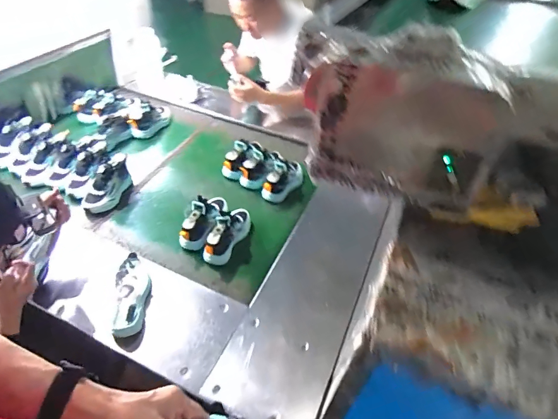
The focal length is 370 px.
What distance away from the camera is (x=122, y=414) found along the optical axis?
0.363 meters

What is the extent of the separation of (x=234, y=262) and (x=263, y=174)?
0.361 meters

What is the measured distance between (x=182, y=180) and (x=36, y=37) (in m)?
0.955

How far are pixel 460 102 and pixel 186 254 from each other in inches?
31.73

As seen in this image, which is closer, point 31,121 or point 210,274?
point 210,274

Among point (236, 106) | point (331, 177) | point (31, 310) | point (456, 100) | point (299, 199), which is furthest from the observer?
point (236, 106)

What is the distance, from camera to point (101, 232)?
1119 mm

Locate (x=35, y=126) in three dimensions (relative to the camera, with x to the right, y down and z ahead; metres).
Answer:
(-0.941, -0.321, 1.376)

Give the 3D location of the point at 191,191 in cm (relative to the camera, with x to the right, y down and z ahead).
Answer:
(-31.7, -6.6, 132.3)

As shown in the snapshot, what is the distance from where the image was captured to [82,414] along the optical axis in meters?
0.352

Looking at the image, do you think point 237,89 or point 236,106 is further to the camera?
point 236,106

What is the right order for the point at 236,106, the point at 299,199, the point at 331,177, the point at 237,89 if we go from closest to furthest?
the point at 331,177
the point at 299,199
the point at 237,89
the point at 236,106

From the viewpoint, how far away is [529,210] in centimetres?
58.2

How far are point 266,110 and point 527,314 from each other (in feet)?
4.874

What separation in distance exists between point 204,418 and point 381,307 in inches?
10.38

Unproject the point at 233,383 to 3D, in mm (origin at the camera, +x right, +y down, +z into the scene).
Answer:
(-101, 382, 809)

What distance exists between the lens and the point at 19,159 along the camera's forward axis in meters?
1.298

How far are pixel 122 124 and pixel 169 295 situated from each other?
833 mm

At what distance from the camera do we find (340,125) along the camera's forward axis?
0.884 metres

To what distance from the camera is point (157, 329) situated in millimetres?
879

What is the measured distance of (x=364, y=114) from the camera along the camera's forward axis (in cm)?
86.5

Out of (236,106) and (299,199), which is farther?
(236,106)

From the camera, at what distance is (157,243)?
1.114 meters
